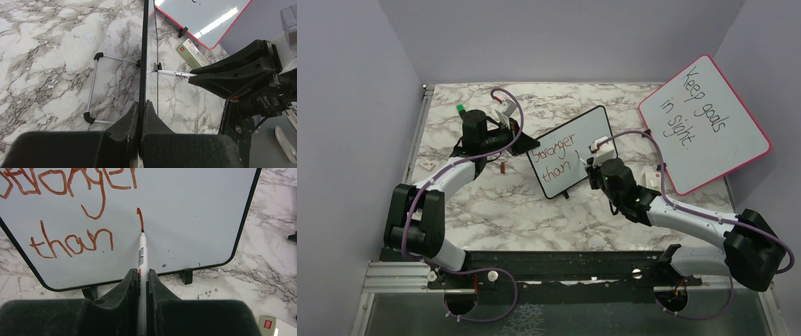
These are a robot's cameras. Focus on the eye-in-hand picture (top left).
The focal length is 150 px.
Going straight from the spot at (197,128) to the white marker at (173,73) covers twenty-one centimetres.
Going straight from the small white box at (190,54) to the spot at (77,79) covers thirty-four centimetres.
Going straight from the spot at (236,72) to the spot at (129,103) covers twenty-two centimetres.
